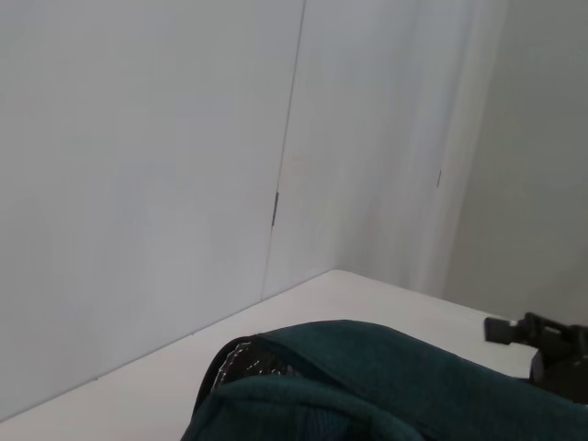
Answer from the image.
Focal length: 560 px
Tell me the distance between the camera and pixel 42,107. Use inches.

From the lens, pixel 42,107 is about 14.6 in away.

Need the farther of pixel 380,21 and pixel 582,298 from the camera.

In this photo, of pixel 380,21 and pixel 582,298, the more distant one is pixel 582,298.

please estimate depth for pixel 573,92
Use inches.

Measured from the camera, pixel 573,92 is 56.9 in away.

Quick one: pixel 169,288 or pixel 240,299, which is farther out from the camera?

As for pixel 240,299 and pixel 169,288, the farther away is pixel 240,299.

